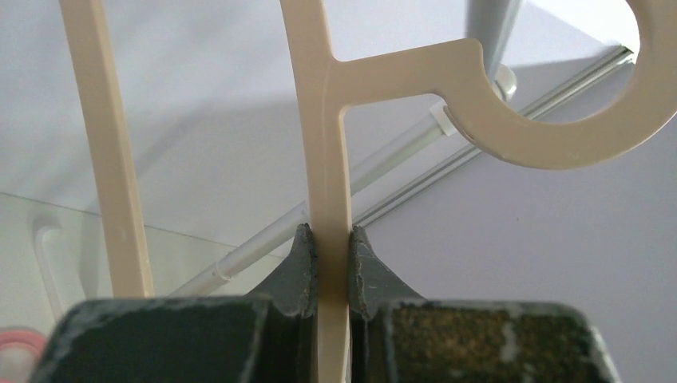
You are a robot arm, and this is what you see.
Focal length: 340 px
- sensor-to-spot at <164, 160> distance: 511 millimeters.
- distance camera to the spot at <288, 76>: 467 millimeters.
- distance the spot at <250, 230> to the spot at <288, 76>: 399 millimeters.
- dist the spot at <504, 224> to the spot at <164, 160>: 676 millimeters.
